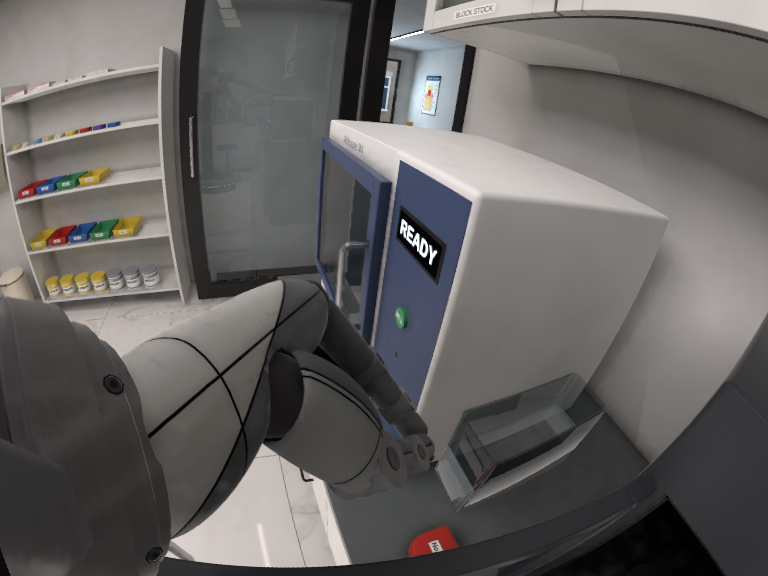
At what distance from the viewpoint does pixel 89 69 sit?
1264mm

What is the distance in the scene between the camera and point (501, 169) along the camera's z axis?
37.5cm

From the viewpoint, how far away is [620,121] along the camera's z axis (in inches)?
20.63

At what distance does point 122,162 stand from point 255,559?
7.725 feet

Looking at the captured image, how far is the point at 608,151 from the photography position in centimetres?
57.0

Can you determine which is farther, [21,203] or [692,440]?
[21,203]

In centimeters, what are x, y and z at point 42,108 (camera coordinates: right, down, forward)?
(-226.6, -119.1, 121.6)

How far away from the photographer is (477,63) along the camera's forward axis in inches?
35.88

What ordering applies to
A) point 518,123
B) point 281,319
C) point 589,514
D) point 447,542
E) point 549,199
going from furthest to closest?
point 518,123
point 447,542
point 549,199
point 589,514
point 281,319

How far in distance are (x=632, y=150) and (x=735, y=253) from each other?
0.29 metres

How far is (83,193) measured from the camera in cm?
166.2

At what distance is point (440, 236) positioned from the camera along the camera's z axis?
1.021ft

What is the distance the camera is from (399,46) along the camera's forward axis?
5257mm

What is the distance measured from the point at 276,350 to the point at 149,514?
0.05 metres

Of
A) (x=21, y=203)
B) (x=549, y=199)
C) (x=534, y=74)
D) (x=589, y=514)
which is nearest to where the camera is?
(x=589, y=514)

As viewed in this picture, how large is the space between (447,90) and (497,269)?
563.4cm

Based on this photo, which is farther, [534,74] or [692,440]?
[534,74]

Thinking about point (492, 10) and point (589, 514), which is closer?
point (589, 514)

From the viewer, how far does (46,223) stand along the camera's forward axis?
1610mm

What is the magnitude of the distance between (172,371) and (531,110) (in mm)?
947

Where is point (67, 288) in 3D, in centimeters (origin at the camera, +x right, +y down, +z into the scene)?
(-224.5, 0.4, 169.3)

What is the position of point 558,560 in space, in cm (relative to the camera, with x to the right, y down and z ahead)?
(16.8, 26.2, 22.5)

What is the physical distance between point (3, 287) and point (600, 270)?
3194mm
